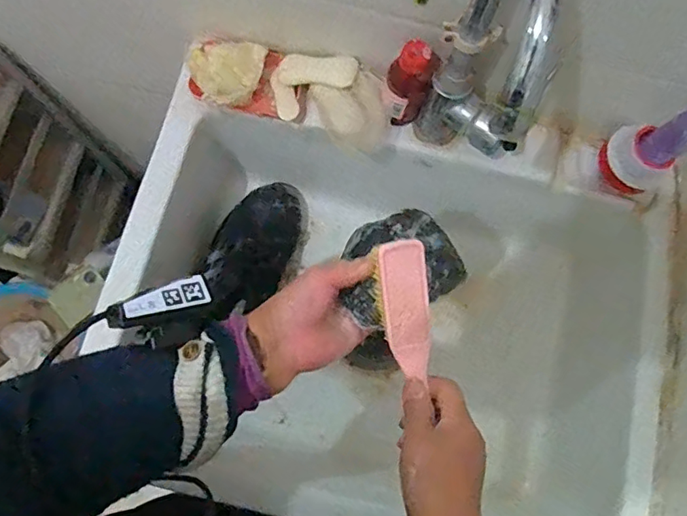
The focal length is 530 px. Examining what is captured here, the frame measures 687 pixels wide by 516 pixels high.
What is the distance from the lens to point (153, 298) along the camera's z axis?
0.370 meters

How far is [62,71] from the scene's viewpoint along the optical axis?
95.6cm

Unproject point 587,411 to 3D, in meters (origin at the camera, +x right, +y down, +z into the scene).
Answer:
(0.281, 0.176, 0.604)

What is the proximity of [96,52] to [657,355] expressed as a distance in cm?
101.8

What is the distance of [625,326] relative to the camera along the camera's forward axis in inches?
22.91

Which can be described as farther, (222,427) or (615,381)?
(615,381)

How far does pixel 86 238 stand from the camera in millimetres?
1126

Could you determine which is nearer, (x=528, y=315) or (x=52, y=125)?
(x=528, y=315)

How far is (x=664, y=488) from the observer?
1.703 ft

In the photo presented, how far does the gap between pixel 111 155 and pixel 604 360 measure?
0.998 m

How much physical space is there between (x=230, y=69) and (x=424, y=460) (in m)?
0.436

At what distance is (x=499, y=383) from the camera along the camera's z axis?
0.714 meters

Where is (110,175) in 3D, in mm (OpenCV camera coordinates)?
(-498, -177, 1126)

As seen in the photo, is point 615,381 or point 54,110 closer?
point 615,381

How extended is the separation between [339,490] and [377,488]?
0.146 ft

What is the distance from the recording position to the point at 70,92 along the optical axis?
0.994 meters

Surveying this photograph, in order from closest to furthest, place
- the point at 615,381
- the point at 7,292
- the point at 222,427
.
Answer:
the point at 222,427, the point at 615,381, the point at 7,292

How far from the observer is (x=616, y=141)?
56.4 centimetres

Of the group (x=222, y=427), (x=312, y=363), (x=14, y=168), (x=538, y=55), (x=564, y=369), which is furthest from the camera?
(x=14, y=168)

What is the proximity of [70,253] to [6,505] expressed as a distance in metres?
0.885

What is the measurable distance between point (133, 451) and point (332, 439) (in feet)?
1.138

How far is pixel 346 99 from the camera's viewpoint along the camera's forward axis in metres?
0.573

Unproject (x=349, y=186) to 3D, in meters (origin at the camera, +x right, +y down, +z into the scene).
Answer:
(0.008, -0.103, 0.756)
